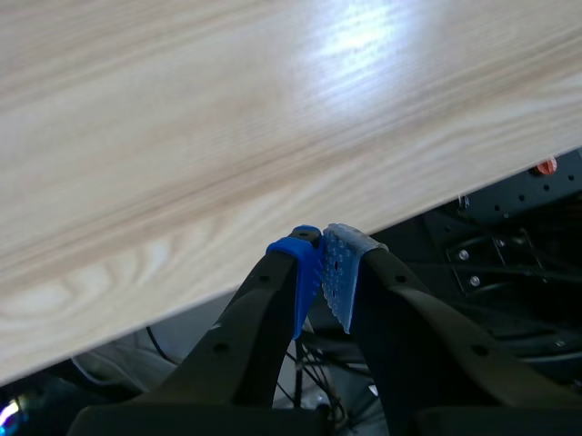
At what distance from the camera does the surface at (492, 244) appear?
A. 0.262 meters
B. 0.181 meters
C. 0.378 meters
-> C. 0.378 meters
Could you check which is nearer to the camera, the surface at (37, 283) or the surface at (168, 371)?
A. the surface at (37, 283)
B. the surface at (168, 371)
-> A. the surface at (37, 283)
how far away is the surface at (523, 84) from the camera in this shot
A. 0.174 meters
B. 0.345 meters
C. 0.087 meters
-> A. 0.174 meters
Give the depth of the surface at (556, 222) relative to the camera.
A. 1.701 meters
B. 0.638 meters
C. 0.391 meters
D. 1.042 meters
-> C. 0.391 meters
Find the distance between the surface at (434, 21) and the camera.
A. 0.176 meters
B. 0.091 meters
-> A. 0.176 meters
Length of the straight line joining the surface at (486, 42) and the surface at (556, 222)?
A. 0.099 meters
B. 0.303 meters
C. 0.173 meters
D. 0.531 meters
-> B. 0.303 meters
